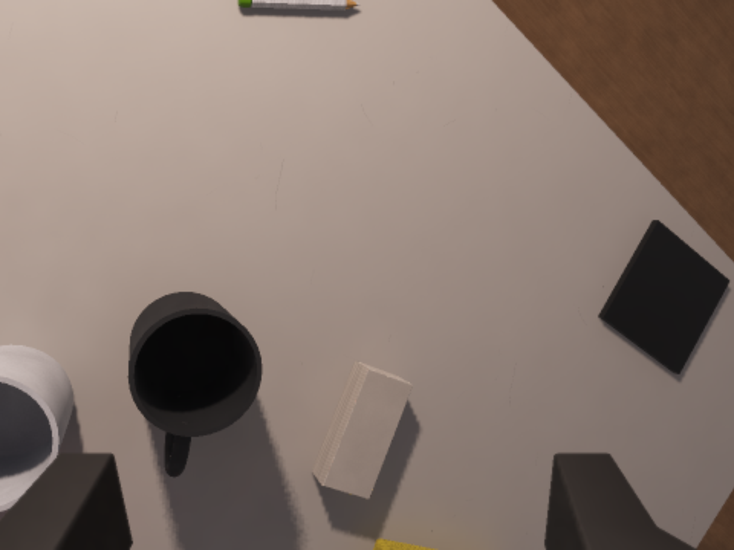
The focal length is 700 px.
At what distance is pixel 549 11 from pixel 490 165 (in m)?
1.070

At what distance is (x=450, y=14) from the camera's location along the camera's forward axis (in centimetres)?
53.6

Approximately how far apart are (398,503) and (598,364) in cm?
21.1

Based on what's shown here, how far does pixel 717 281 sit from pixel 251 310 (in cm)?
42.1

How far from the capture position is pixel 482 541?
0.576m

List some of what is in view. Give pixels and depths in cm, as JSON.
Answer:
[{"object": "tile", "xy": [664, 297], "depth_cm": 60.9}, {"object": "mug", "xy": [191, 370], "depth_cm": 48.9}, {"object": "block", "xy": [361, 430], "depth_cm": 50.0}, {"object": "pencil", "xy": [300, 3], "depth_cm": 49.2}]

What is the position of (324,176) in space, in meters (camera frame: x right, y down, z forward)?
(-0.031, -0.073, 0.514)

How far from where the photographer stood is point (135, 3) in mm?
466

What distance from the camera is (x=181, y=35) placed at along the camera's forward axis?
476 millimetres

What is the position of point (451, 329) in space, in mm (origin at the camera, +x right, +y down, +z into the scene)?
(68, 43, 554)

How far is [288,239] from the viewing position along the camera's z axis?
1.668ft

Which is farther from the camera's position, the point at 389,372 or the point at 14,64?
the point at 389,372

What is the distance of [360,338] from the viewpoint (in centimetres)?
53.1

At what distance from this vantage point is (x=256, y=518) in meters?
0.514

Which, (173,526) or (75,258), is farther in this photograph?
(173,526)

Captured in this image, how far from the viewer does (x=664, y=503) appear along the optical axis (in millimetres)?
633

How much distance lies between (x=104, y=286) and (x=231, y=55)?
0.181m
